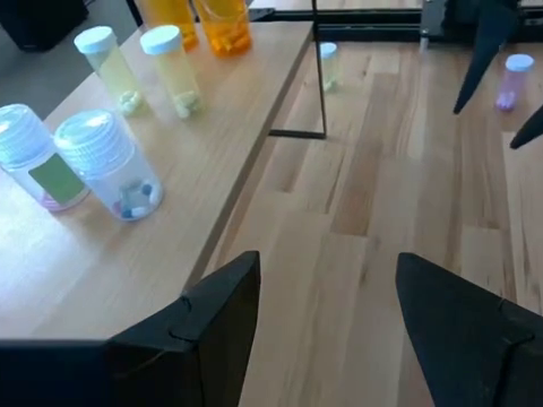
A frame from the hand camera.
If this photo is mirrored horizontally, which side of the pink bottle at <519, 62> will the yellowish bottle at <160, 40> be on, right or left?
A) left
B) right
B)

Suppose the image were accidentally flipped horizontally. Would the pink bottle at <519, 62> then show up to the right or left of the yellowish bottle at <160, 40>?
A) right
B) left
B)

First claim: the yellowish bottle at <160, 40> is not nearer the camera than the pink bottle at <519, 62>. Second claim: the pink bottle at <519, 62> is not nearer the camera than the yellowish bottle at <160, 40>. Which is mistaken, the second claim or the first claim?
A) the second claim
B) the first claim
B)

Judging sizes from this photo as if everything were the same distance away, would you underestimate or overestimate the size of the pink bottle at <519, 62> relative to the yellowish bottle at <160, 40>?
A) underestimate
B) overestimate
A)

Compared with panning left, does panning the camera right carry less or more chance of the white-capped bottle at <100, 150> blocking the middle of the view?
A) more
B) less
B)

